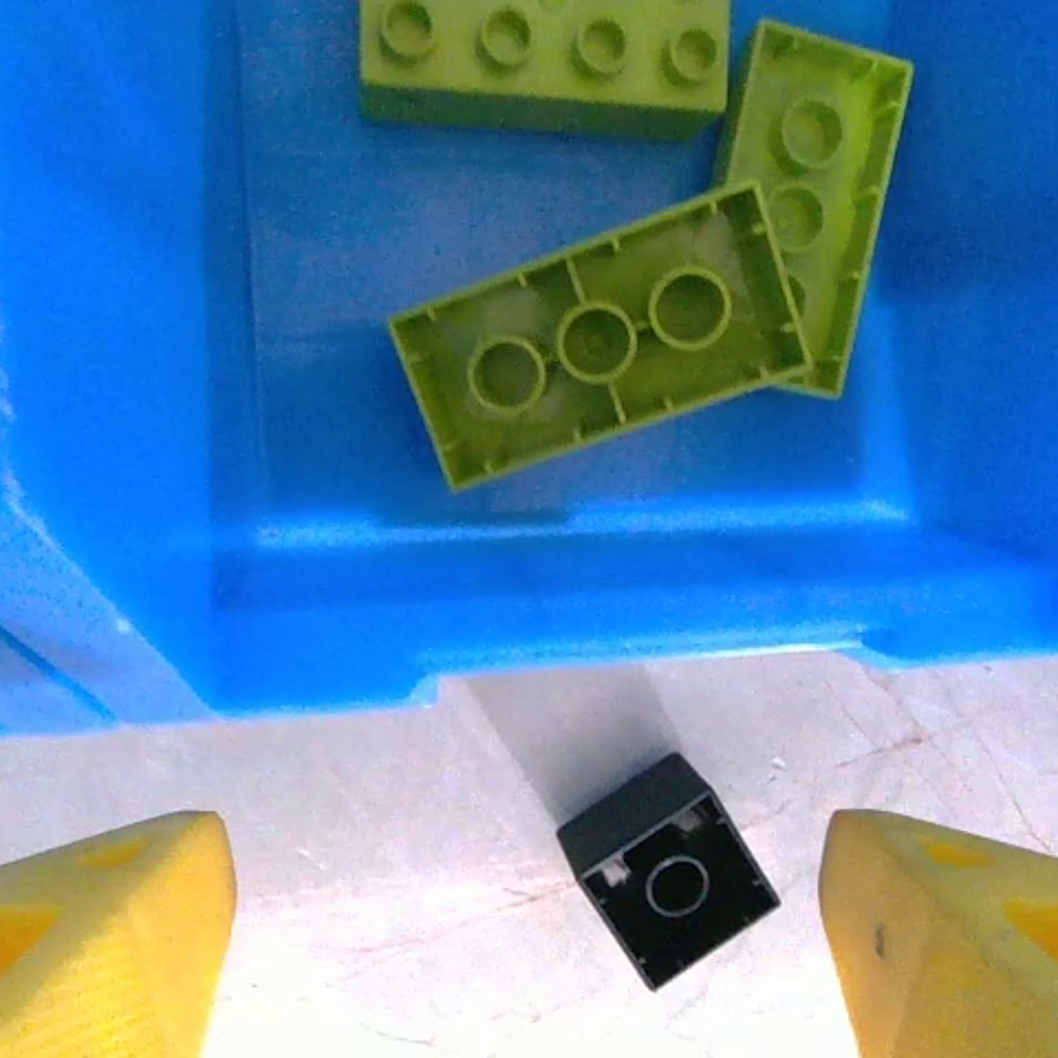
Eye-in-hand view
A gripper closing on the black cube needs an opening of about three centimetres.
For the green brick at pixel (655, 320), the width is three centimetres.
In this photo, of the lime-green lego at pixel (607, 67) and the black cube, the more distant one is the black cube.
